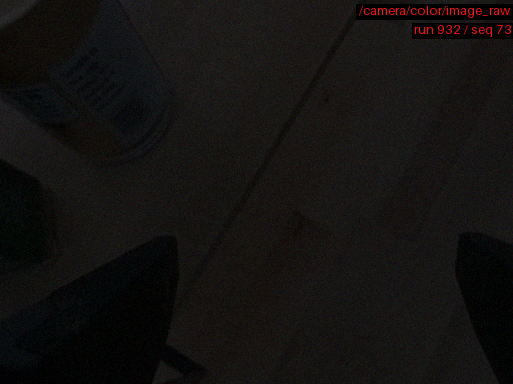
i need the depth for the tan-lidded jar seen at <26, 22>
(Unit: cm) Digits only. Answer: 14.2
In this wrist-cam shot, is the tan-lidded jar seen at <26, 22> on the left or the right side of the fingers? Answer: left
